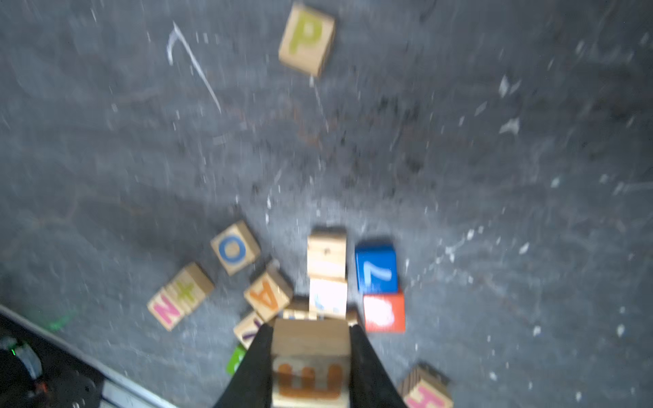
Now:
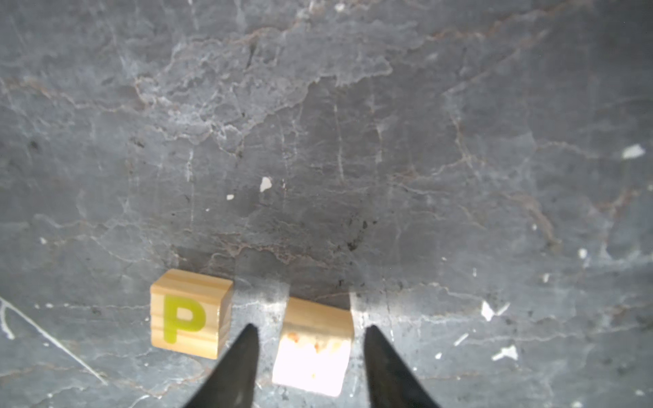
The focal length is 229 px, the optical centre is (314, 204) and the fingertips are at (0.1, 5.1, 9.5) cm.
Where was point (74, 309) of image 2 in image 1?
[221, 45]
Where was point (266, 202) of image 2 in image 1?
out of view
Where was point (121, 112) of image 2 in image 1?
out of view
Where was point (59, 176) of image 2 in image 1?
out of view
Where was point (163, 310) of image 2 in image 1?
[295, 26]
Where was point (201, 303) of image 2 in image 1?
[321, 22]
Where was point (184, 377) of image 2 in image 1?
[276, 113]
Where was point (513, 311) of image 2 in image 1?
[523, 88]
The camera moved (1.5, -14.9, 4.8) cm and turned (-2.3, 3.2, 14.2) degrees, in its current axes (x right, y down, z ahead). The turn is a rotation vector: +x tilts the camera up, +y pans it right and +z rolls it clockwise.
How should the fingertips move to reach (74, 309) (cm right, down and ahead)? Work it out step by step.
Match in image 1: (221, 45)
Lens distortion: small, but non-square pixels can throw off triangulation
Depth by eye ≈ 11.6 cm
Right of the camera ≈ -12.2 cm
Down from the camera ≈ 5.0 cm
Offset = (right, down, depth) - fingertips = (-12.2, 5.0, 11.6) - (0.1, 5.1, 9.5) = (-12.3, -0.1, 2.1) cm
Between the fingers? no
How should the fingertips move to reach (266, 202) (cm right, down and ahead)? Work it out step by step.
Match in image 1: out of view, so can't triangulate
Depth by eye ≈ 9.6 cm
Right of the camera = (x - centre x) × depth / focal length = (266 - 314) × 9.6 / 229 = -2.0 cm
Down from the camera = (y - centre y) × depth / focal length = (202 - 204) × 9.6 / 229 = -0.1 cm
Offset = (right, down, depth) - fingertips = (-2.0, -0.1, 9.6) - (0.1, 5.1, 9.5) = (-2.1, -5.2, 0.1) cm
Between the fingers? no
